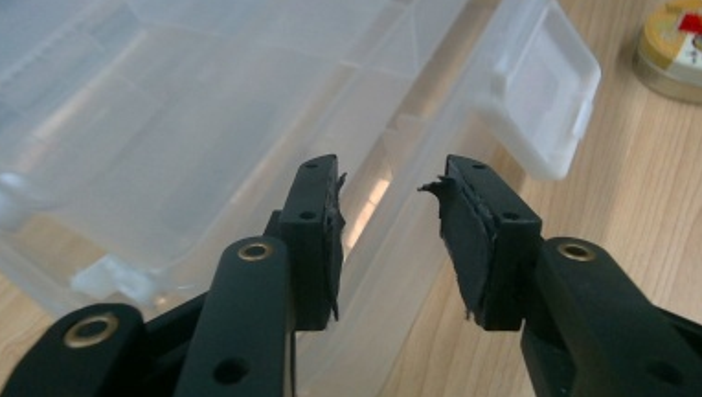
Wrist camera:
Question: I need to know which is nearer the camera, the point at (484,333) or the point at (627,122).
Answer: point at (484,333)

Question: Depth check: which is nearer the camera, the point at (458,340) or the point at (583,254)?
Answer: point at (583,254)

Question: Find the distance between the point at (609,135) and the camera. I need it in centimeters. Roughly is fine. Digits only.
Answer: 22

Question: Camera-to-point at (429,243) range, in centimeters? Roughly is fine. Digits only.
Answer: 20

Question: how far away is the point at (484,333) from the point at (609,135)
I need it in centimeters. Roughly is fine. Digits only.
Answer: 14

